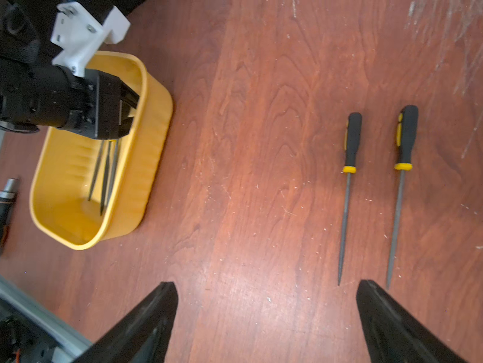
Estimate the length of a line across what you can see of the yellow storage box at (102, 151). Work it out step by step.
True size ≈ 17.2 cm
Endpoints: (47, 135), (156, 168)
Apparent size = √((156 - 47)² + (168 - 135)²) = 114 px
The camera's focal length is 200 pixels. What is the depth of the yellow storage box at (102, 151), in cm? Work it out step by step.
Depth = focal length · true size / apparent size = 200 · 17.2 / 114 = 30.2 cm
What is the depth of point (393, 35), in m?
0.233
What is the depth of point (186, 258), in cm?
27.9
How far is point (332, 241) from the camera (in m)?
0.227
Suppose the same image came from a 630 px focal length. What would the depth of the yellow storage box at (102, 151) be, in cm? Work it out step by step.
Depth = focal length · true size / apparent size = 630 · 17.2 / 114 = 95.1 cm
